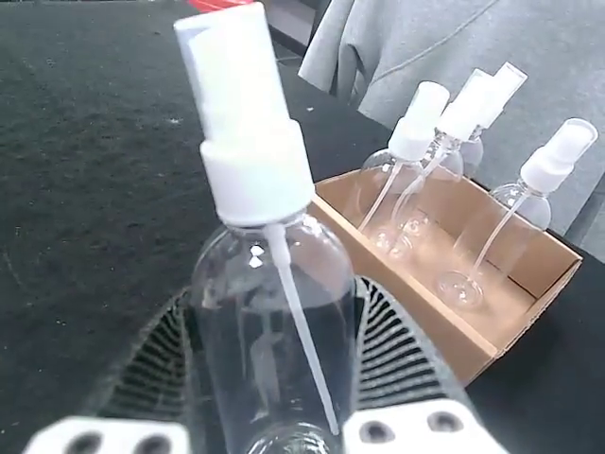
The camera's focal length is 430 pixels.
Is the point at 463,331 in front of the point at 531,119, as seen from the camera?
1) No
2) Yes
2)

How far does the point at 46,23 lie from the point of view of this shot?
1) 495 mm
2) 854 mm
1)

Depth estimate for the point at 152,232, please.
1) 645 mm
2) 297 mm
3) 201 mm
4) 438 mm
2)

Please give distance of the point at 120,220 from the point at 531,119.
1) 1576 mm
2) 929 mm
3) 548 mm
3)

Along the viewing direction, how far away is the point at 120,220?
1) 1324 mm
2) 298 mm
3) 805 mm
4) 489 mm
2)

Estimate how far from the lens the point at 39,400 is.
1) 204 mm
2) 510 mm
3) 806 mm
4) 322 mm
1)

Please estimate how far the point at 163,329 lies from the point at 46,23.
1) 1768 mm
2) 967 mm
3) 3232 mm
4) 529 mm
4)

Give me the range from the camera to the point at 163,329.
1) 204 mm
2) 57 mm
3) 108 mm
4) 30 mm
3)

